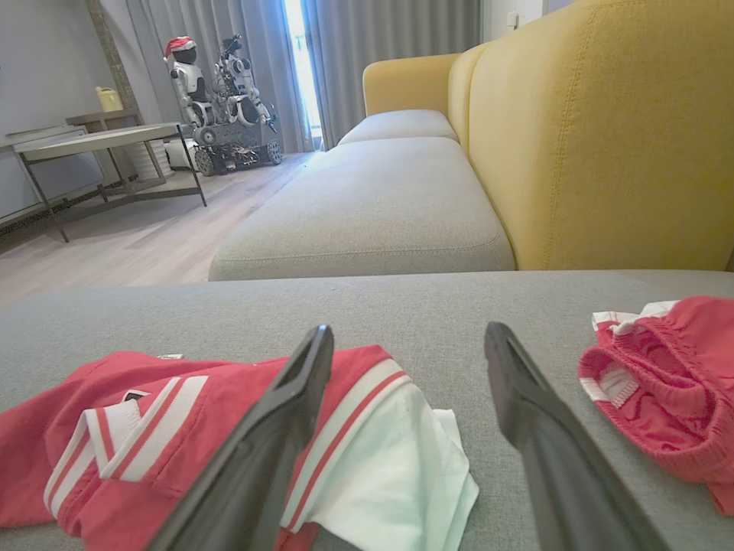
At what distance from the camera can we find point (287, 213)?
2.590 ft

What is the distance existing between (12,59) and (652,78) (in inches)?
138.52

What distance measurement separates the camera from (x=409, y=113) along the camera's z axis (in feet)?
8.224

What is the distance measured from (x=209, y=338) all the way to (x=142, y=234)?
1970 millimetres

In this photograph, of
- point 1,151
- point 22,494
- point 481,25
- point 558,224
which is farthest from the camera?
point 481,25

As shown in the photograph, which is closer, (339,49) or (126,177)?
(126,177)

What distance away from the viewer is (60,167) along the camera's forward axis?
2401 mm

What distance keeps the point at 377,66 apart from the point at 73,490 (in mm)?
3066

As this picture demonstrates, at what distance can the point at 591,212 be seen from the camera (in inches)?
20.23

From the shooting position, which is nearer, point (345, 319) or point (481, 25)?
point (345, 319)

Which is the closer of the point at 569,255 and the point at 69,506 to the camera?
the point at 69,506

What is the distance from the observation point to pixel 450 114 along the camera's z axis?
2.379m

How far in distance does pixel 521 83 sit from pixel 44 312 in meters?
0.796

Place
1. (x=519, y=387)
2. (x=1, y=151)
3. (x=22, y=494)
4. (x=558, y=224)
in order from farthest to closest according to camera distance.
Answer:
(x=1, y=151) → (x=558, y=224) → (x=22, y=494) → (x=519, y=387)

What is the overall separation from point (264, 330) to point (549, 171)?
0.442 metres

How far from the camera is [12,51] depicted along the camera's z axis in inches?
100.50

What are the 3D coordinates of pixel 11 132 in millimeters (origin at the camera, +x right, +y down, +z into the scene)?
(-2230, -898, 2533)

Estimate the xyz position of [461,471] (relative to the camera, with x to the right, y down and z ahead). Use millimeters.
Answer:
(53, 111, 200)

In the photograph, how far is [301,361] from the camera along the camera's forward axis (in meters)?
0.096

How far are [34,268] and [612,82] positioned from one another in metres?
2.273

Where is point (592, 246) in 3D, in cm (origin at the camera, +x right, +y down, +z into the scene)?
(33.6, -4.5, 53.4)

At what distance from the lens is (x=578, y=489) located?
0.186 feet

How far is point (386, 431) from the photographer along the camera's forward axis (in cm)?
20.2
